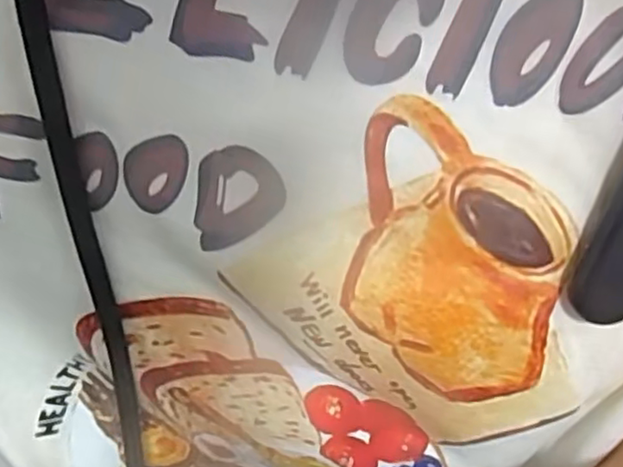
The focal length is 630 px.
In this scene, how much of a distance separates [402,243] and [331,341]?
0.108ft

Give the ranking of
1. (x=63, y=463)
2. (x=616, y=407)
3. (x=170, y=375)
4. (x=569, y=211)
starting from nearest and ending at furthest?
(x=569, y=211) < (x=616, y=407) < (x=170, y=375) < (x=63, y=463)

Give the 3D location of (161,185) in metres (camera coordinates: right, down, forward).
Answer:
(-0.033, -0.009, 0.157)

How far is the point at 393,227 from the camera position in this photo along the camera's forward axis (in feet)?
0.500

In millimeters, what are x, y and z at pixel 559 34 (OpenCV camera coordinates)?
(53, -41, 135)

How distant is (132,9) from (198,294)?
66mm

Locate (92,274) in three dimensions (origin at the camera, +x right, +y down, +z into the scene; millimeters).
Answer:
(-53, 12, 170)

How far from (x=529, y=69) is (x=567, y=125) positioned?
1.5 centimetres

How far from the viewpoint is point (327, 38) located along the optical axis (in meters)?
0.151

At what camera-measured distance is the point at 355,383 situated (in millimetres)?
176

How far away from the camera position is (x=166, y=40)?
0.156 metres

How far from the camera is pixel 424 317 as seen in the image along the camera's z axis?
0.154 meters

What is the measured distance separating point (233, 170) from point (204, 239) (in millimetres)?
18

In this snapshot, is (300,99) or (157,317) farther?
(157,317)

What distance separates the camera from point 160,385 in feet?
0.629

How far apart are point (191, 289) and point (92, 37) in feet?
0.197

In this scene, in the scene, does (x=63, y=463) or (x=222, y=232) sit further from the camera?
(x=63, y=463)

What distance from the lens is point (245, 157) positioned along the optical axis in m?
0.155

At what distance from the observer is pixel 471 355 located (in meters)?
0.155

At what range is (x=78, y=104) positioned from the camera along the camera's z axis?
155 mm

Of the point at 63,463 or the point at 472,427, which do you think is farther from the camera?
the point at 63,463

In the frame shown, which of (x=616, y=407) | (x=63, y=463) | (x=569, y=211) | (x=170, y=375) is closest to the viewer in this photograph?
(x=569, y=211)

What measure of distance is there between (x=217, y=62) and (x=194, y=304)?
6.0 cm
